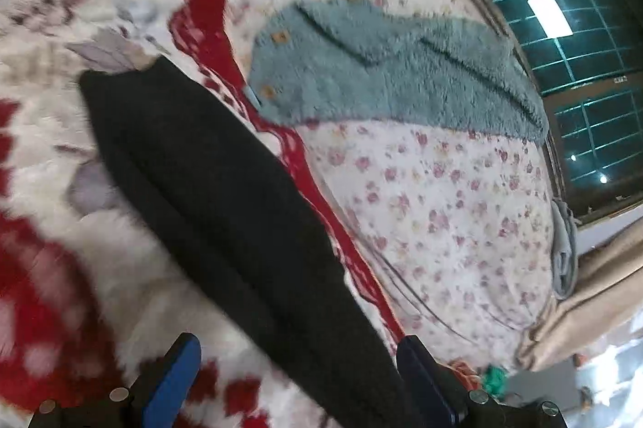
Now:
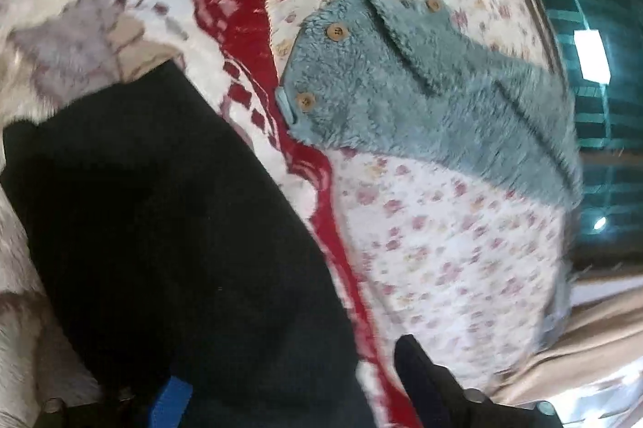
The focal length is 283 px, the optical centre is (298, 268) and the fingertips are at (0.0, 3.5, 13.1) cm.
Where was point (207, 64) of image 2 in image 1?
[186, 68]
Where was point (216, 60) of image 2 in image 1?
[193, 66]
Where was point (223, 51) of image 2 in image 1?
[197, 63]
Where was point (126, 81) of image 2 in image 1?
[139, 70]
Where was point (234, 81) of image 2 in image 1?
[206, 78]
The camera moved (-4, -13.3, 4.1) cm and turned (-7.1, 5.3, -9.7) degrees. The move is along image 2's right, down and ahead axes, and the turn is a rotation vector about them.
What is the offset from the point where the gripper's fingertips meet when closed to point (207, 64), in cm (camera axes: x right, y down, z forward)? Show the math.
Same point in image 1: (186, 68)
Lens distortion: too large to triangulate
Estimated depth ≈ 17.9 cm
Right of the camera ≈ -7.5 cm
Down from the camera ≈ -16.8 cm
Offset = (right, down, depth) - fingertips = (-7.5, -16.8, 17.9) - (0.0, 3.5, 13.1) = (-7.5, -20.3, 4.8) cm
Would closing now pinch that exact spot? no
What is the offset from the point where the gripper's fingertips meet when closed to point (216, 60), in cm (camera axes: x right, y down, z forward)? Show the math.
Same point in image 1: (193, 66)
Lens distortion: too large to triangulate
Estimated depth ≈ 19.1 cm
Right of the camera ≈ -7.2 cm
Down from the camera ≈ -18.3 cm
Offset = (right, down, depth) - fingertips = (-7.2, -18.3, 19.1) - (0.0, 3.5, 13.1) = (-7.2, -21.8, 6.0) cm
Would closing now pinch that exact spot? no
